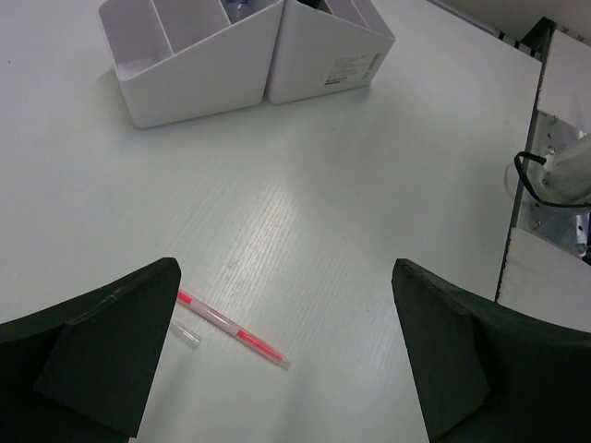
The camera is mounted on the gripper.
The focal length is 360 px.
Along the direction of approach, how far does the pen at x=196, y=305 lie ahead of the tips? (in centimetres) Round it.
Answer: Around 6 cm to go.
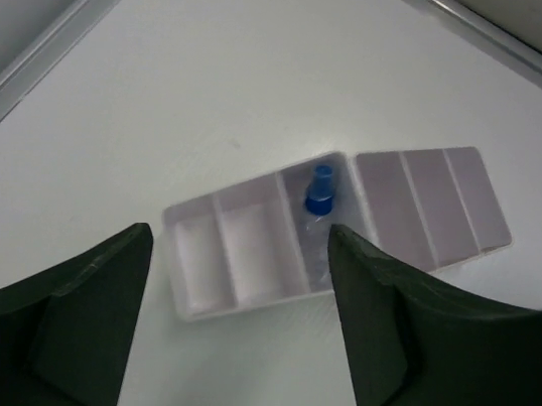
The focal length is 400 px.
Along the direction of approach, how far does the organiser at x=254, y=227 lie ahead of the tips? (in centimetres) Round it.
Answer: Around 9 cm to go.
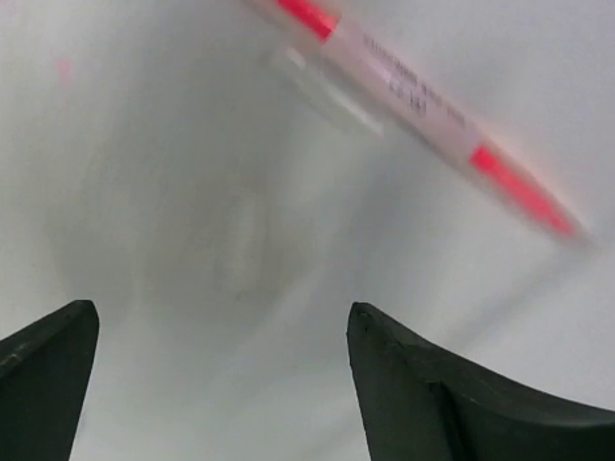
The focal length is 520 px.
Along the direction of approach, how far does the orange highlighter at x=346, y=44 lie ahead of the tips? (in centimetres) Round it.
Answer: Around 3 cm to go.
